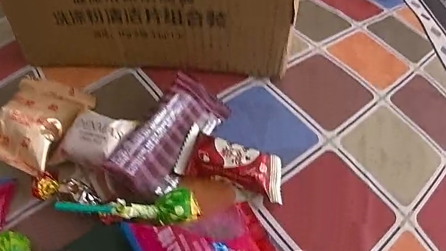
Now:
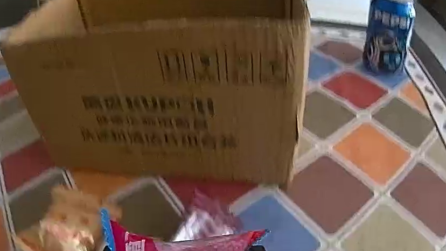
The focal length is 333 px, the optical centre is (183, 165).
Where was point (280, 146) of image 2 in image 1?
[274, 23]
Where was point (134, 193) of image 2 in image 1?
[110, 82]
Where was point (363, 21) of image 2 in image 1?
out of view
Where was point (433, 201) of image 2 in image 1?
[435, 114]
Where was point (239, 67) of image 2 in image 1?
out of view
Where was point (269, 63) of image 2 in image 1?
out of view
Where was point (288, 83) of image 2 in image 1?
out of view
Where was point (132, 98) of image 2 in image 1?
out of view
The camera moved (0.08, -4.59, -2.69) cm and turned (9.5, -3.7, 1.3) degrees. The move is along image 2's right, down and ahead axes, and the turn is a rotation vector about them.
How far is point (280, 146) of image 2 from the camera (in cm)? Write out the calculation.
In image 1: (274, 23)
Lens distortion: too large to triangulate
Estimated depth ~ 24.1 cm
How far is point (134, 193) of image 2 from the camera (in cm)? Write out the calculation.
In image 1: (110, 82)
Lens distortion: small
Corrected for the turn = (110, 82) rotated by (-9.5, 3.7, -1.3) degrees = (133, 141)
Shift in y = 141 - 193 = -52 px
Pixels from centre = 141 - 165 = -24 px
Depth = (focal length * move down - pixels from centre * move ahead) / shift = (333 * (-4.59) - (-24) * (-2.69)) / (-52) = (-1528.47 - 64.56) / (-52) = -1593.03 / (-52) = 30.6 cm
